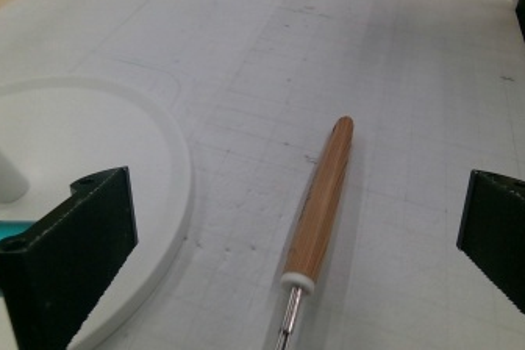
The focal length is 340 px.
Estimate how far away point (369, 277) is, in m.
0.183
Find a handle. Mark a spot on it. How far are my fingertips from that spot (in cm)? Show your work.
Where the fingertips would meet: pixel (291, 185), depth ≈ 11.4 cm
Handle: pixel (322, 199), depth ≈ 18.4 cm
Forward = object depth - fingertip depth = 18.4 - 11.4 = 7.0 cm
Right of the fingertips ≈ 2.3 cm
Down from the fingertips ≈ 1.2 cm
Straight-line distance = √(forward² + right² + down²) = √(7.0² + 2.3² + 1.2²) = 7.5 cm
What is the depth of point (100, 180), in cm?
8.1
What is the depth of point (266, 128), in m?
0.247
